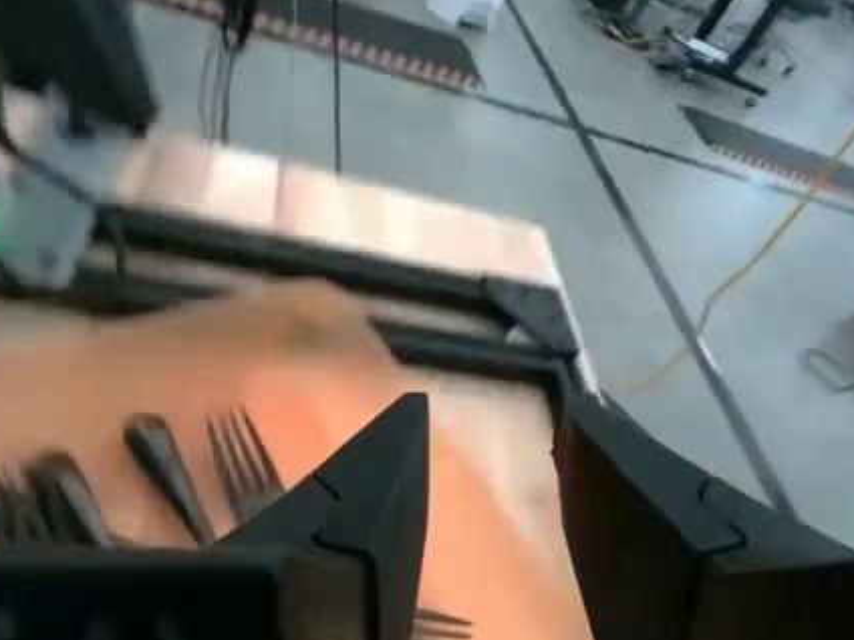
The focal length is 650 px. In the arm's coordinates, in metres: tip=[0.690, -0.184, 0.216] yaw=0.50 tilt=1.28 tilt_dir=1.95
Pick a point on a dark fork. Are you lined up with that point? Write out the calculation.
Dark fork: pixel (242, 457)
Going straight down, the gripper lands: below the image
Error right in the image ~ -0.032 m
Error up in the image ~ 0.128 m
Image right, in the arm's axes = (cos(yaw), sin(yaw)) = (cos(0.50), sin(0.50)) = (0.878, 0.479)
Image up, in the arm's axes = (-sin(yaw), cos(yaw)) = (-0.479, 0.878)
Move = error right * image right + error up * image up = -0.032 * (0.878, 0.479) + 0.128 * (-0.479, 0.878) = (-0.089, 0.097) m
New position = tip + move = (0.690, -0.184) + (-0.089, 0.097) = (0.601, -0.087) m
Length of the move = sqrt((-0.089)**2 + 0.097**2) = 0.132 m
Lined up (within 0.02 m)? 0.132 >= 0.02, so no
